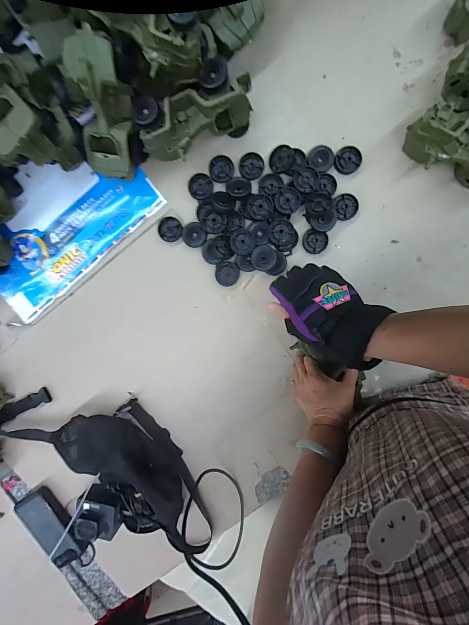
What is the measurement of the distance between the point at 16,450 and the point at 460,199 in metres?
0.975

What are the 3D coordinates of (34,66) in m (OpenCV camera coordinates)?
(-0.324, -0.398, 0.473)

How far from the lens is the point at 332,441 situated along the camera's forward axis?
0.416m

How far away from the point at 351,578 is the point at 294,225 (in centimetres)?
47.1

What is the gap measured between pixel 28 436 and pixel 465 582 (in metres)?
0.640

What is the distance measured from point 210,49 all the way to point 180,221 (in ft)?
0.840

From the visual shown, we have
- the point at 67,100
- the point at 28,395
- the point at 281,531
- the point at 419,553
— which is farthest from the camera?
the point at 28,395

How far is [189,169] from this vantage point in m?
0.511

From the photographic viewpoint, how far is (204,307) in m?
0.545

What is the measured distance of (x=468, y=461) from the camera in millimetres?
183

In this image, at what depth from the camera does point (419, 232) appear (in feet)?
1.683

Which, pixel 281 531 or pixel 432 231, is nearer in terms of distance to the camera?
pixel 281 531

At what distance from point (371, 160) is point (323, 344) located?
34.4cm

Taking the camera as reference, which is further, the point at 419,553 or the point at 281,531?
the point at 281,531

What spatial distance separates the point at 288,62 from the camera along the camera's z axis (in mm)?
502

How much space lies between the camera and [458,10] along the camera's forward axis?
44.1cm

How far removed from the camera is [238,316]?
0.546m

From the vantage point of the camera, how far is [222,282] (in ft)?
1.743

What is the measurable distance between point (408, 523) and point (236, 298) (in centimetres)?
39.9

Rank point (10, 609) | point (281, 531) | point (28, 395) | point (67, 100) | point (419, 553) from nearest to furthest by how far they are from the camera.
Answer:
point (419, 553) → point (281, 531) → point (67, 100) → point (28, 395) → point (10, 609)

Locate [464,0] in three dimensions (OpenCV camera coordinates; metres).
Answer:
(0.338, -0.460, 0.431)

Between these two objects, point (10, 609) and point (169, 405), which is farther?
point (10, 609)

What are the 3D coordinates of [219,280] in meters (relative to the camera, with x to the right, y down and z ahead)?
(-0.027, -0.057, 0.531)
